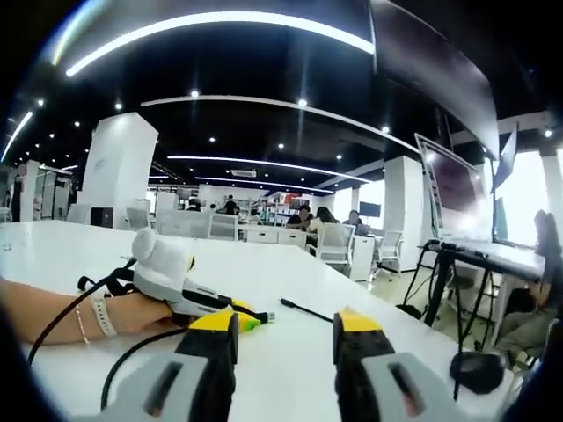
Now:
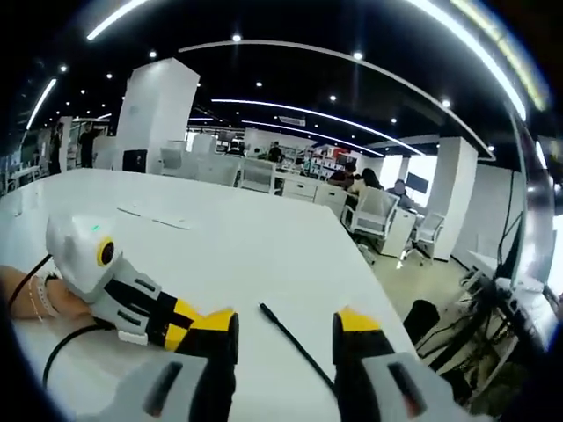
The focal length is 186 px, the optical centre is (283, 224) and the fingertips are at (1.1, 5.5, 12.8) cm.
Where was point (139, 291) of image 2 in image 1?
[204, 295]
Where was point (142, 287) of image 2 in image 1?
[204, 292]
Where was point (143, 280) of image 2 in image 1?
[203, 289]
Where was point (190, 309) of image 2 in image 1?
[242, 304]
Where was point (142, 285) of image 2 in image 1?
[204, 291]
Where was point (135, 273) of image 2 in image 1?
[194, 285]
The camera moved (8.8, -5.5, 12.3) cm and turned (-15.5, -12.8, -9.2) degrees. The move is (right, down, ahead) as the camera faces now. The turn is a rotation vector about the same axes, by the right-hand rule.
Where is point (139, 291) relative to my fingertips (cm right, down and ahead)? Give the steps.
In image 1: (204, 295)
Lens distortion: too large to triangulate
Depth ≈ 14.2 cm
Right of the camera ≈ -15.2 cm
Down from the camera ≈ 7.1 cm
From the fingertips = (right, down, depth) - fingertips = (-15.2, 7.1, 14.2) - (1.1, 5.5, 12.8) = (-16.3, 1.6, 1.4) cm
Between the fingers? no
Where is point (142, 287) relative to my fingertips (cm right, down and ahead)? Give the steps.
In image 1: (204, 292)
Lens distortion: too large to triangulate
Depth ≈ 14.8 cm
Right of the camera ≈ -15.3 cm
Down from the camera ≈ 6.8 cm
From the fingertips = (right, down, depth) - fingertips = (-15.3, 6.8, 14.8) - (1.1, 5.5, 12.8) = (-16.4, 1.3, 2.0) cm
Between the fingers? no
